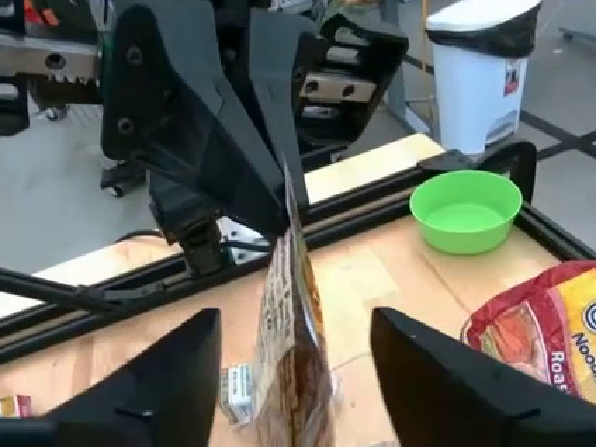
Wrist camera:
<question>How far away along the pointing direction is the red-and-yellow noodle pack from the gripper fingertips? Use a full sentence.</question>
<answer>The gripper's remaining advance to be level with the red-and-yellow noodle pack is 17.3 cm.</answer>
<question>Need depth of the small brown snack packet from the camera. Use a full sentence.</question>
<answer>The small brown snack packet is at a depth of 10.9 cm.</answer>
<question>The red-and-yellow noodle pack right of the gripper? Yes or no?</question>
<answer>Yes</answer>
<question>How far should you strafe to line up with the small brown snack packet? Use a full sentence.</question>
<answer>Compared with the fingertips, the small brown snack packet sits off to the side by 0.1 cm to the left.</answer>
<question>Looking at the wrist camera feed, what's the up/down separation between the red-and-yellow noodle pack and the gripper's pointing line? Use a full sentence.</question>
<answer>In end-effector coordinates, the vertical delta from the gripper's pointing axis to the red-and-yellow noodle pack is 11.2 cm down.</answer>
